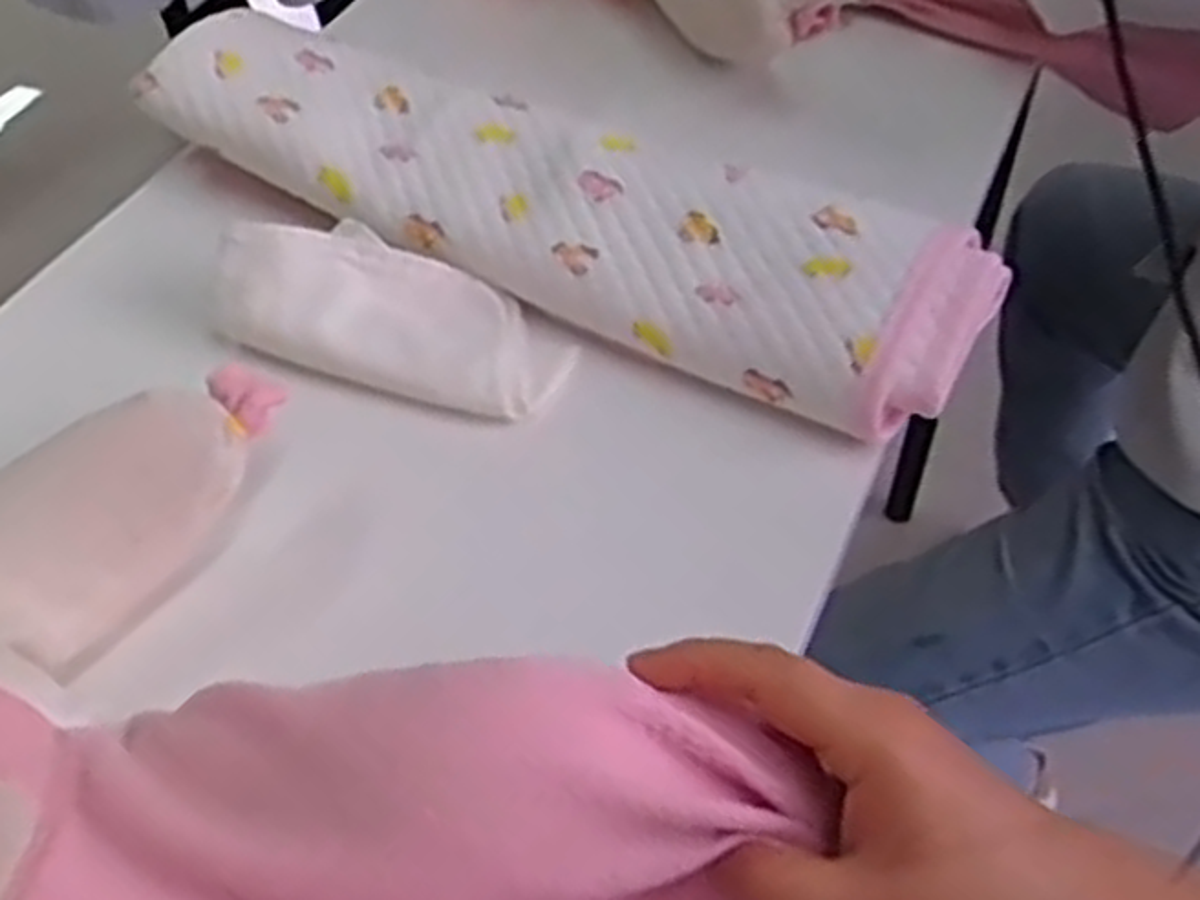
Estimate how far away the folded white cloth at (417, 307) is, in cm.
56.2
